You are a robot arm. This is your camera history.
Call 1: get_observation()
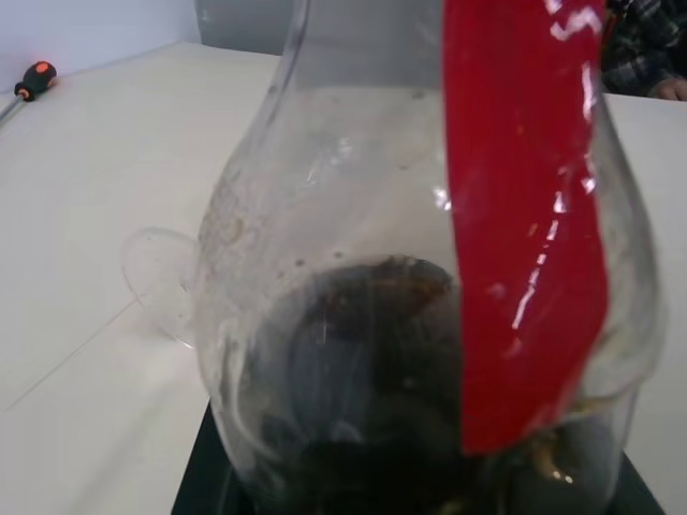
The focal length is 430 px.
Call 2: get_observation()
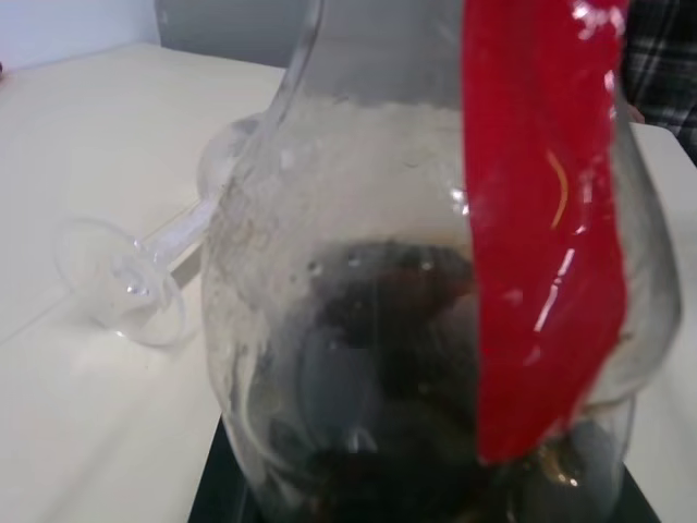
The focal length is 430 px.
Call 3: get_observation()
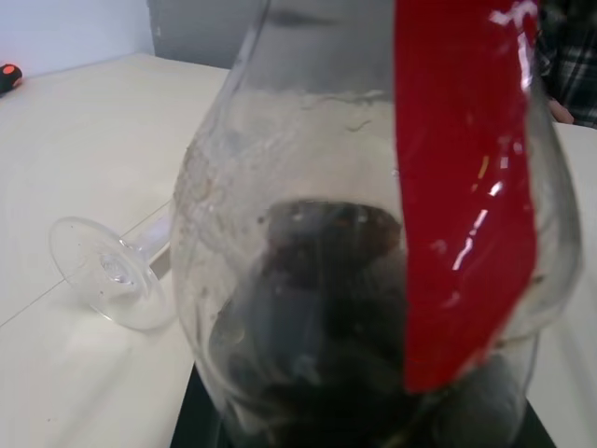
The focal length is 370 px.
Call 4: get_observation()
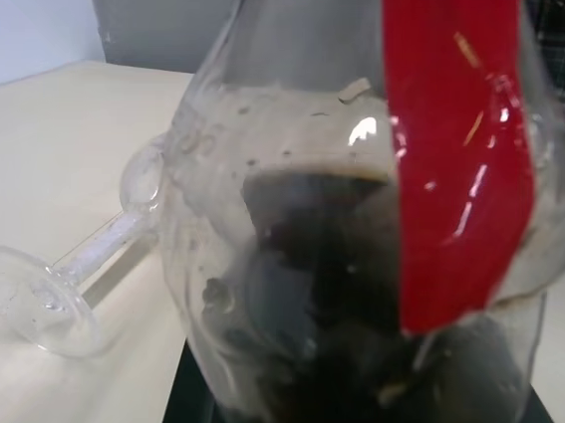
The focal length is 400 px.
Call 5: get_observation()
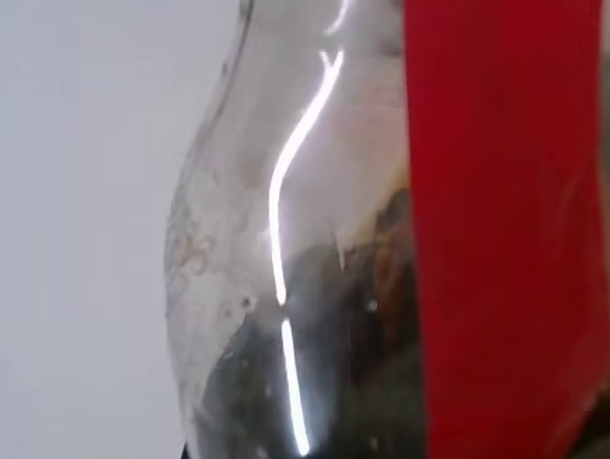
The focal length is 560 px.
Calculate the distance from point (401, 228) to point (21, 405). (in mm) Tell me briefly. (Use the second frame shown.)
Estimated: 178 mm.

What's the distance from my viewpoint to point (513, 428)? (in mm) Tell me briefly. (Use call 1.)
Depth: 71 mm.

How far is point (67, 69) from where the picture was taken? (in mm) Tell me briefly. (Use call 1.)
About 558 mm.

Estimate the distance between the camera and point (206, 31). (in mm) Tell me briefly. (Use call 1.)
Approximately 739 mm.

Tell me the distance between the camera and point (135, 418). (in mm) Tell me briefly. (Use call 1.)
Estimated at 170 mm.

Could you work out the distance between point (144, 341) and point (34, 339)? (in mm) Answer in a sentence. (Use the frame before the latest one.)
It comes to 58 mm.

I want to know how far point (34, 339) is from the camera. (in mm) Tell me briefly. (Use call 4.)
Roughly 207 mm from the viewpoint.

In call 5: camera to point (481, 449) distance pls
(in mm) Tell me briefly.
Close to 61 mm.

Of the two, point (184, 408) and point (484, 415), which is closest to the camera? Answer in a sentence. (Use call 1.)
Point (484, 415) is nearer.

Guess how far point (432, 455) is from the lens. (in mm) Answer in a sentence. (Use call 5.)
It's roughly 61 mm from the lens.

